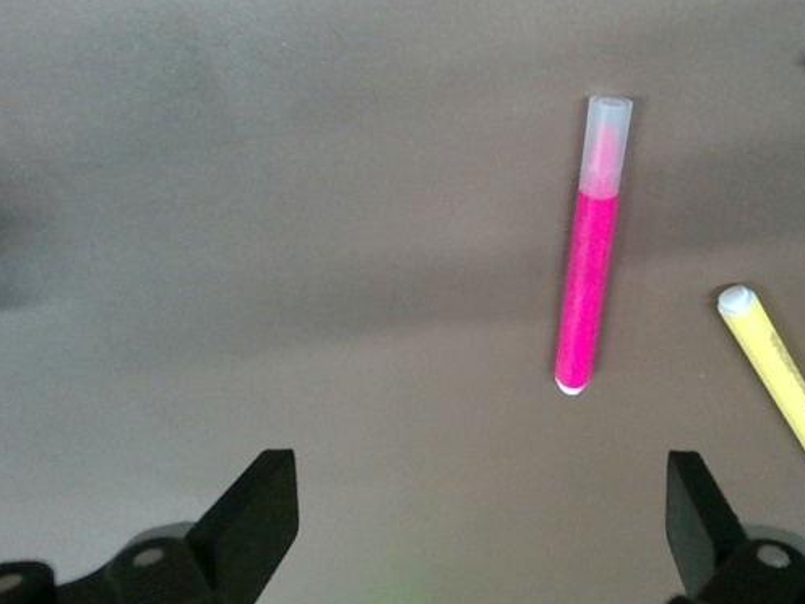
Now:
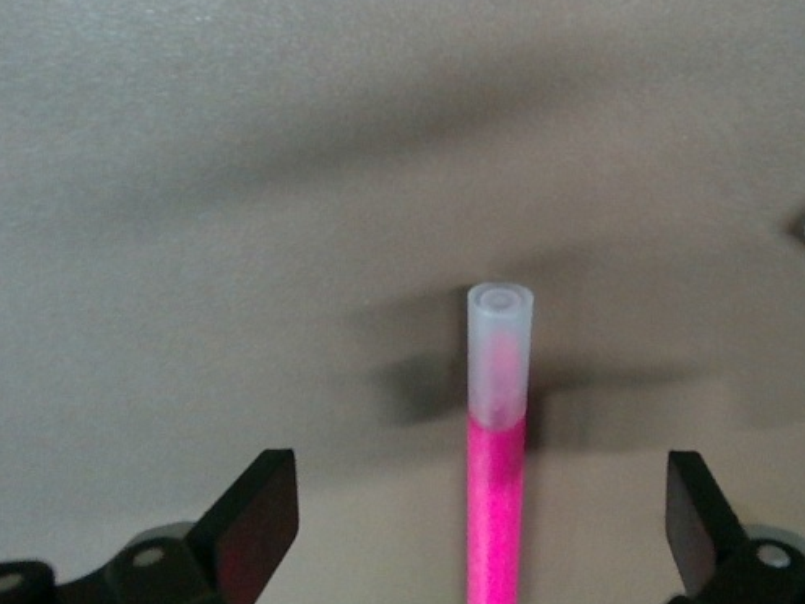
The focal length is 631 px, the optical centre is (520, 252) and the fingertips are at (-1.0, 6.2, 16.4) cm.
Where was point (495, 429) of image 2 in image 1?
[598, 197]
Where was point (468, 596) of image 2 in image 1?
[558, 352]
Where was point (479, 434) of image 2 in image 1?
[586, 200]
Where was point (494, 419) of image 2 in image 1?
[598, 189]
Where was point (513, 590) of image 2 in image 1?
[593, 348]
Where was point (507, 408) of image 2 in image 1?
[608, 181]
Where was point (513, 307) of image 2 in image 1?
[620, 105]
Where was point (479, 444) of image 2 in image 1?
[586, 207]
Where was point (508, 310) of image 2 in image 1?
[617, 106]
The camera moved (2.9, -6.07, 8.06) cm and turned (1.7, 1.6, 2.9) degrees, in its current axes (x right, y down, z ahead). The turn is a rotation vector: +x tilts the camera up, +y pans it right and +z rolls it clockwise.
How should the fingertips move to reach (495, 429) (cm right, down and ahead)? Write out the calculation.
In image 1: (598, 197)
Lens distortion: small
Without the rotation = (598, 197) rotated by (-1.7, -1.6, -2.9) degrees = (578, 213)
Parallax in y = 213 - 429 = -216 px
Pixels from centre = 213 - 252 = -39 px
Depth = (focal length * move down - pixels from centre * move ahead) / parallax = (631 * (-6.07) - (-39) * 8.06) / (-216) = (-3830.17 - (-314.34)) / (-216) = -3515.83 / (-216) = 16.3 cm
Right of the camera = (x - centre x) * depth / focal length = (495 - 520) * 16.3 / 631 = -0.6 cm
Down from the camera = (y - centre y) * depth / focal length = (429 - 252) * 16.3 / 631 = 4.6 cm
From the fingertips = (right, down, depth) - fingertips = (-0.6, 4.6, 16.3) - (-1.0, 6.2, 16.4) = (0.4, -1.6, -0.1) cm
Would closing now pinch that exact spot? maybe
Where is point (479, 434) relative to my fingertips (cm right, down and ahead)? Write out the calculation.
In image 1: (586, 200)
Lens distortion: small
Without the rotation = (586, 200) rotated by (-1.7, -1.6, -2.9) degrees = (566, 216)
Parallax in y = 216 - 434 = -218 px
Pixels from centre = 216 - 252 = -36 px
Depth = (focal length * move down - pixels from centre * move ahead) / parallax = (631 * (-6.07) - (-36) * 8.06) / (-218) = (-3830.17 - (-290.16)) / (-218) = -3540.01 / (-218) = 16.2 cm
Right of the camera = (x - centre x) * depth / focal length = (479 - 520) * 16.2 / 631 = -1.1 cm
Down from the camera = (y - centre y) * depth / focal length = (434 - 252) * 16.2 / 631 = 4.7 cm
From the fingertips = (right, down, depth) - fingertips = (-1.1, 4.7, 16.2) - (-1.0, 6.2, 16.4) = (-0.1, -1.5, -0.2) cm
Would closing now pinch that exact spot? maybe
